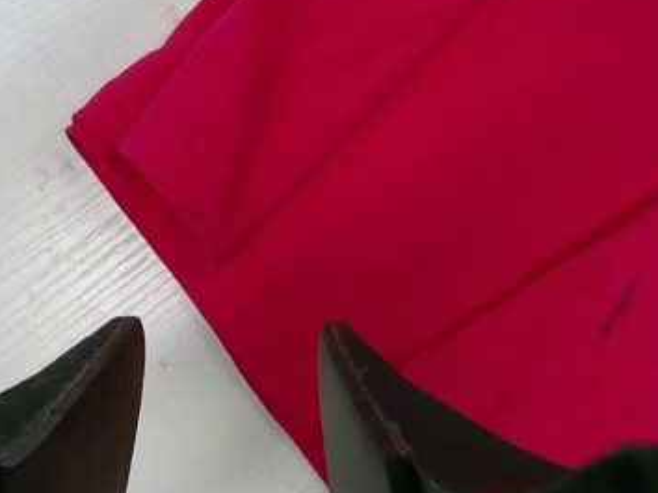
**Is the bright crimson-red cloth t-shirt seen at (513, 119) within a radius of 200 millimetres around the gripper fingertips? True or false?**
True

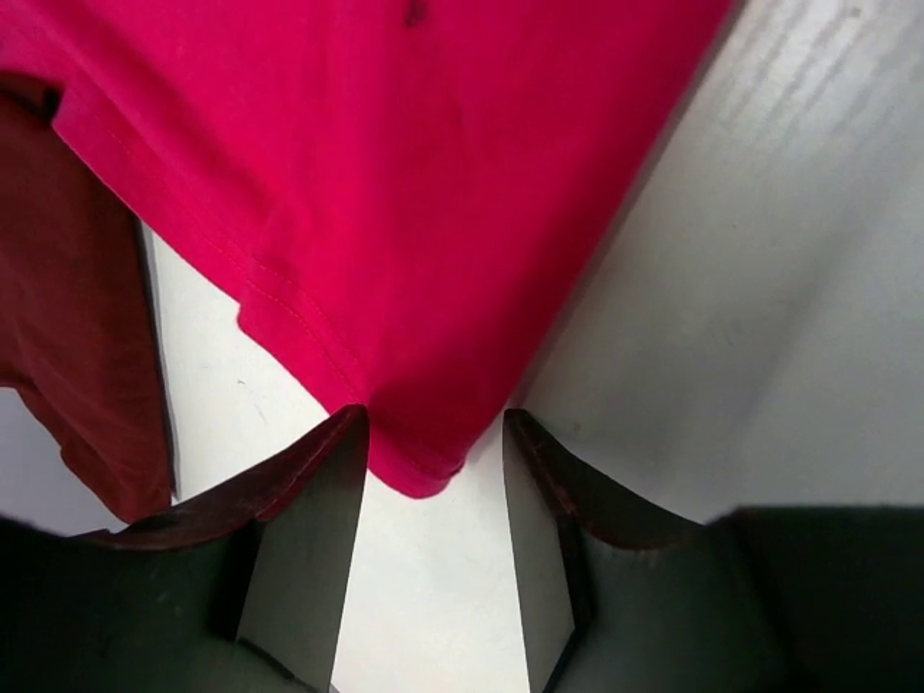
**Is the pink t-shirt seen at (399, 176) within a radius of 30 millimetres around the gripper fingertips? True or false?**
False

